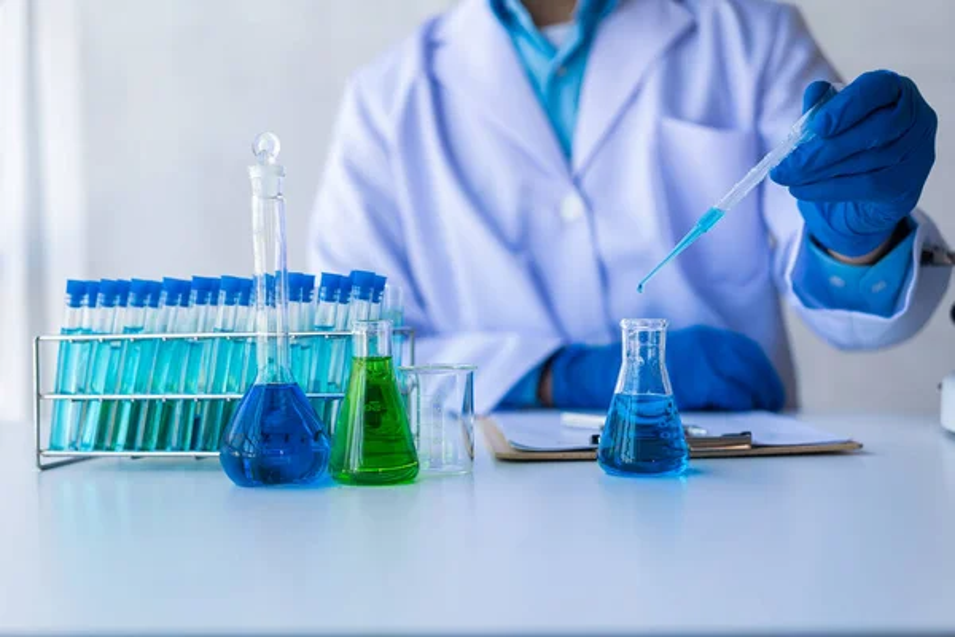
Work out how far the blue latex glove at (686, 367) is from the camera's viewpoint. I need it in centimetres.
The camera is 115 centimetres from the blue latex glove at (686, 367).

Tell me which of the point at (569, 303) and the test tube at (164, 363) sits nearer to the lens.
The test tube at (164, 363), it seems.

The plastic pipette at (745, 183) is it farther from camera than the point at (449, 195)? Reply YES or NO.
NO.

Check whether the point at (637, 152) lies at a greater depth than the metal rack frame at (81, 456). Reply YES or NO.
YES.

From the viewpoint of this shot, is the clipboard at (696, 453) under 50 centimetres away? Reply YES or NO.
NO.

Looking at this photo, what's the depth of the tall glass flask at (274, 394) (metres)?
Somewhere near 0.84 metres.

